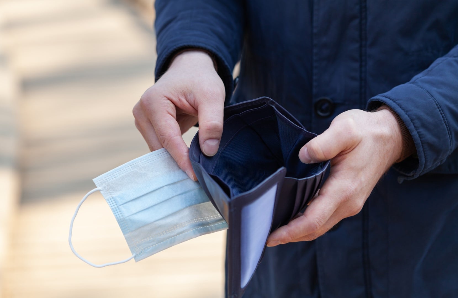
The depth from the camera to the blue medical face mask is sixty-six centimetres.
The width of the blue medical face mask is fifteen centimetres.
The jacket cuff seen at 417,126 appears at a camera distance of sixty-two centimetres.
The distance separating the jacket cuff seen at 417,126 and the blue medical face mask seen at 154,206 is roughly twenty-seven centimetres.
